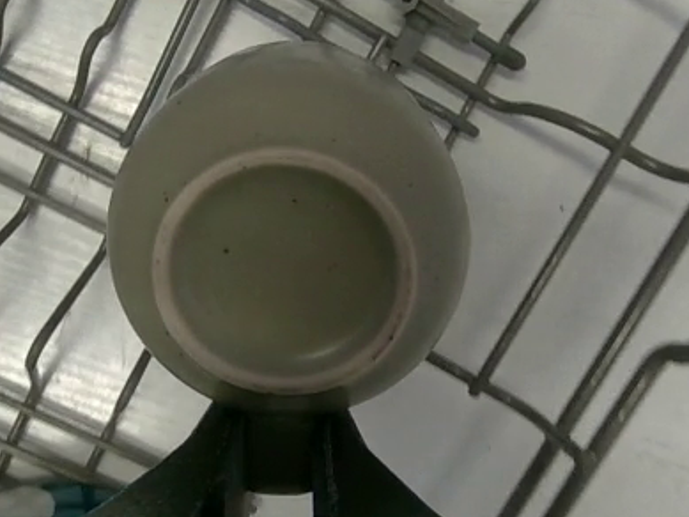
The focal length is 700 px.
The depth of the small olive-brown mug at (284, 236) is 10.0 centimeters.
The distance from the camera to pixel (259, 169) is 9.7 centimeters.
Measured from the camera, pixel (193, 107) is 10.4 centimeters away.
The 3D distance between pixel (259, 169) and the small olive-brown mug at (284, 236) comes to 1.0 centimeters.
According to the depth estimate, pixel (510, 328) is 24.0 centimeters from the camera.
